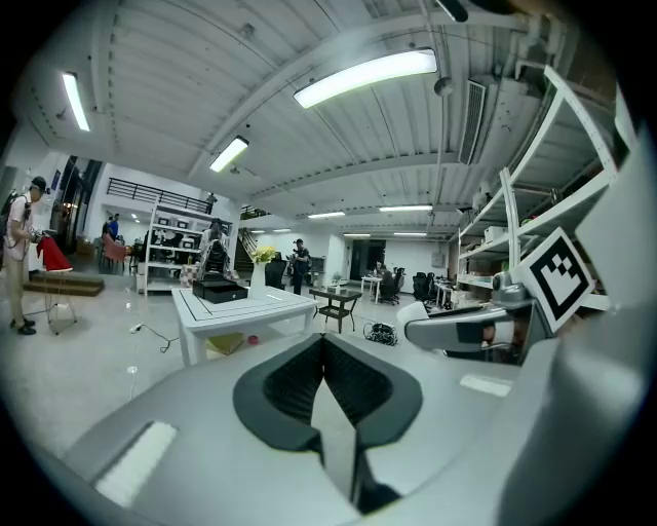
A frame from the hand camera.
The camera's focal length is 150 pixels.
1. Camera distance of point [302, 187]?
336.2 centimeters
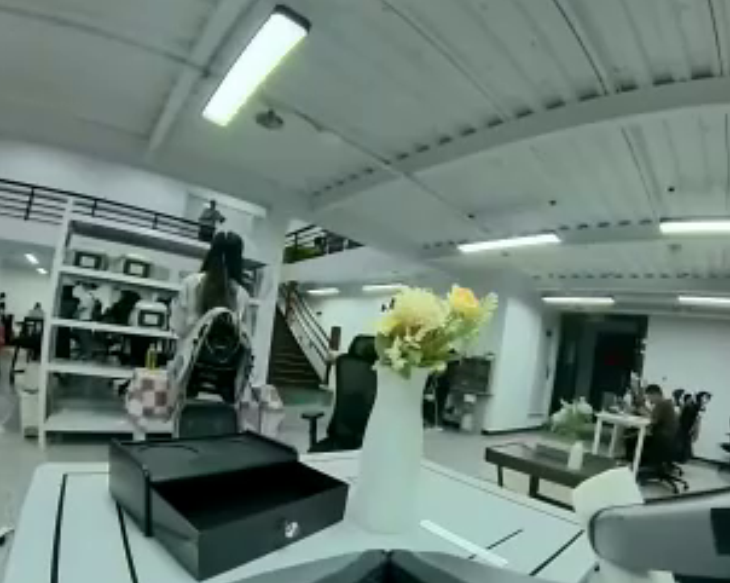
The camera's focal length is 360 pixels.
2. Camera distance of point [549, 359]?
488.9 centimeters
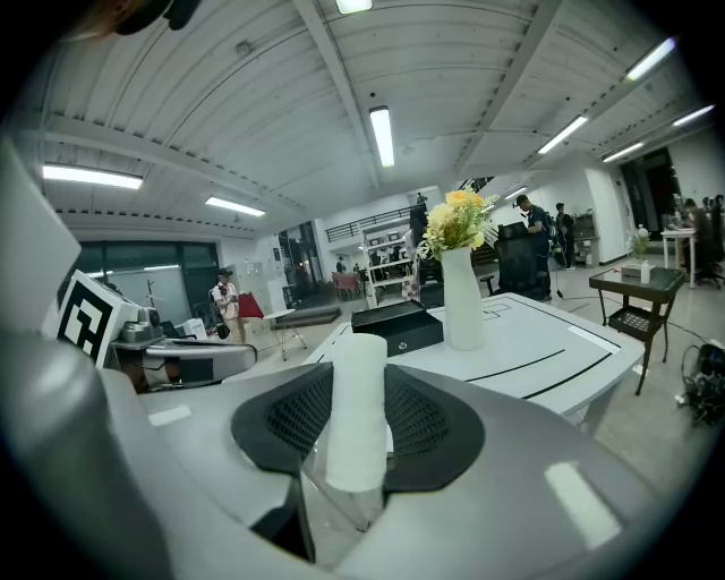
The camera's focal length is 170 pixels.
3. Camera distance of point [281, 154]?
197.3 centimeters
